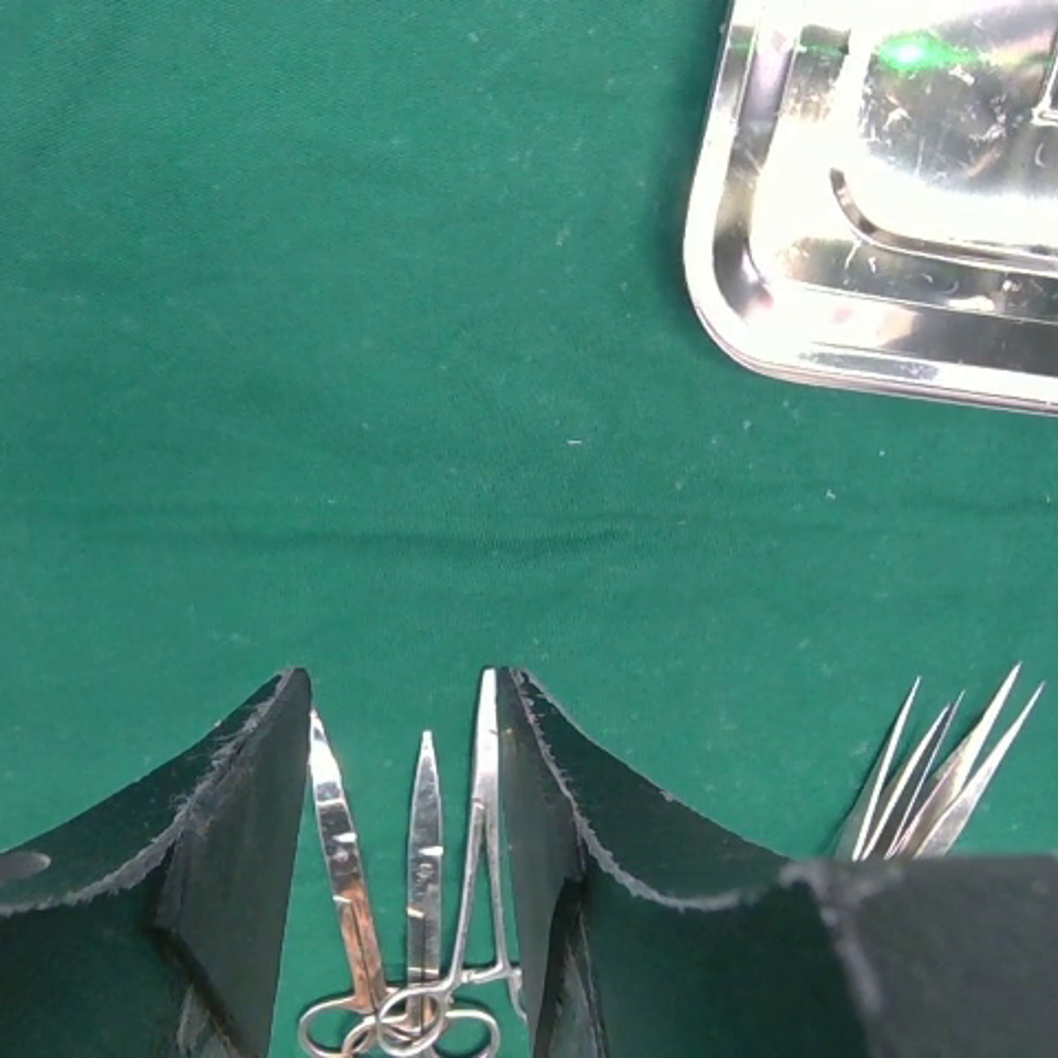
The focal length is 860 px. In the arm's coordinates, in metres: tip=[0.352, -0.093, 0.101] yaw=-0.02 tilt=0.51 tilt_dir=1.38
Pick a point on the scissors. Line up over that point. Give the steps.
Scissors: at (402, 1023)
Where the gripper would land: (387, 521)
Gap right in the image ≈ 0.002 m
Gap up in the image ≈ -0.178 m
Image right, in the arm's axes = (cos(yaw), sin(yaw)) = (cos(-0.02), sin(-0.02)) = (1.000, -0.020)
Image up, in the arm's axes = (-sin(yaw), cos(yaw)) = (0.020, 1.000)
Move = gap right × image right + gap up × image up = 0.002 × (1.000, -0.020) + (-0.178) × (0.020, 1.000) = (-0.002, -0.178) m
New position = tip + move = (0.352, -0.093) + (-0.002, -0.178) = (0.350, -0.271) m
Distance to move = √((-0.002)² + (-0.178)²) = 0.178 m
Lined up to begin with (within 0.02 m)? 0.178 ≥ 0.02, so no
